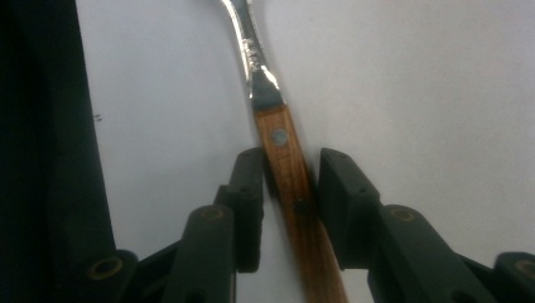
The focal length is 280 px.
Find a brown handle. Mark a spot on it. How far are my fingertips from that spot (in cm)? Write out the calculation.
Where the fingertips would meet: pixel (288, 167), depth ~ 11.2 cm
Brown handle: pixel (311, 244), depth ~ 9.6 cm
Ahead = object depth - fingertip depth = 9.6 - 11.2 = -1.6 cm
Right of the fingertips ~ 0.7 cm
Down from the fingertips ~ 2.6 cm
Total distance = sqrt(ahead**2 + right**2 + down**2) = sqrt((-1.6)**2 + 0.7**2 + 2.6**2) = 3.1 cm
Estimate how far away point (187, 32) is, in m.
0.106
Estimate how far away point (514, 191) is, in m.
0.112
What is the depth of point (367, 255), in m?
0.071
